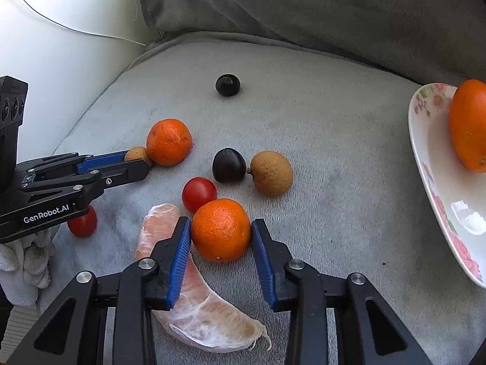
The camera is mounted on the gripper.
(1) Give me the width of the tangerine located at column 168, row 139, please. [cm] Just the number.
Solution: 4.0
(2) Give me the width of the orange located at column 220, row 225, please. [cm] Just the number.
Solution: 3.3
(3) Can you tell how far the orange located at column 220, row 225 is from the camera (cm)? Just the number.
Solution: 10.7
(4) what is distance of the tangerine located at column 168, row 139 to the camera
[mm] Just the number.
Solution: 164
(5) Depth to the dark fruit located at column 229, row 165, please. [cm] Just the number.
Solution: 14.4
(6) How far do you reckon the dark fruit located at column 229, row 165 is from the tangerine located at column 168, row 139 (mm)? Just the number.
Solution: 56
